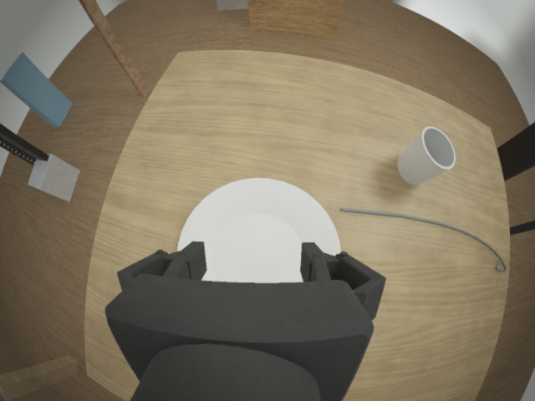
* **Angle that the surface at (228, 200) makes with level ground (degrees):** 15 degrees
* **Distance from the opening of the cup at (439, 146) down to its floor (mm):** 82 mm
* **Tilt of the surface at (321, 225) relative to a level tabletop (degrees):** 15 degrees
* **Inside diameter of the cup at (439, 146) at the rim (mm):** 64 mm
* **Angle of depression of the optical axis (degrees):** 75 degrees
